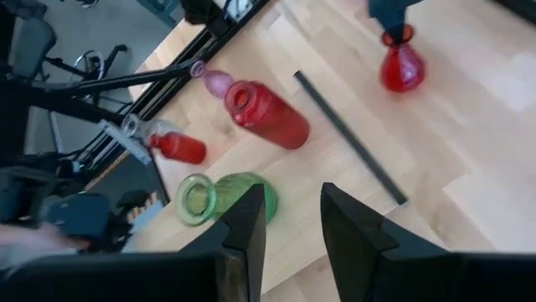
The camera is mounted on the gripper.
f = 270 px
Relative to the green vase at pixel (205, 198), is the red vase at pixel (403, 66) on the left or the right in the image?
Right.
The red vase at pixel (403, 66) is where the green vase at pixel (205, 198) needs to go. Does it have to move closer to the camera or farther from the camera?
Farther.
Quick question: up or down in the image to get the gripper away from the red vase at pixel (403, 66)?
Down.
